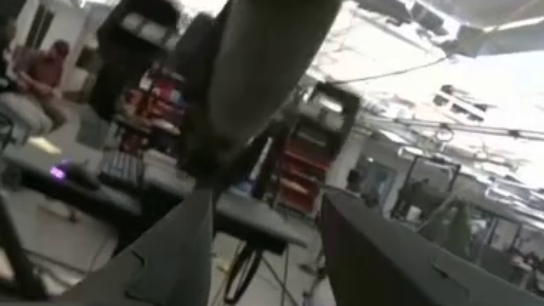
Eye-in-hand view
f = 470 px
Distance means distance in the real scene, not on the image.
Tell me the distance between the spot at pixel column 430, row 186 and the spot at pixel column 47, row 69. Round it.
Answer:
13 ft.
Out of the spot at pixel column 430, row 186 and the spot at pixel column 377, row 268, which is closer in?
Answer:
The spot at pixel column 377, row 268.
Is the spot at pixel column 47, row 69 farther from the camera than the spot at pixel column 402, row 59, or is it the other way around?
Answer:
The spot at pixel column 402, row 59.
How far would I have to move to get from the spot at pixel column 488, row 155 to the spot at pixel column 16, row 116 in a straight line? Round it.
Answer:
15 ft.
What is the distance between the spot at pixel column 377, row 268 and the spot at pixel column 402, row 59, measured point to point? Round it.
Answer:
16 ft.
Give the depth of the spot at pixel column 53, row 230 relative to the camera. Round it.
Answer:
10 ft.
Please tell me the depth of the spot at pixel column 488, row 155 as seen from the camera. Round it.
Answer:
16 ft.
